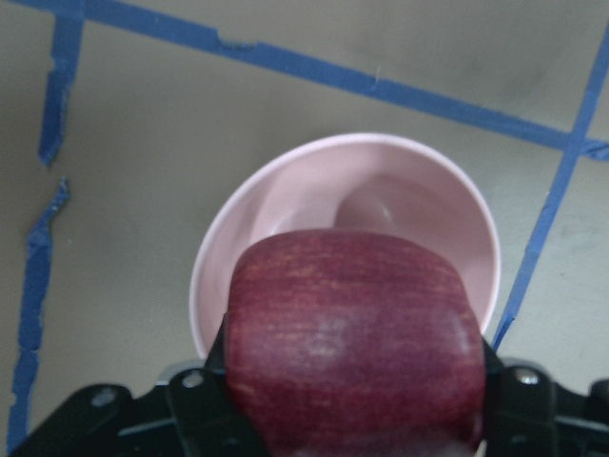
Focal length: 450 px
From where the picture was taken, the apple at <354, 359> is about 0.108 m away.
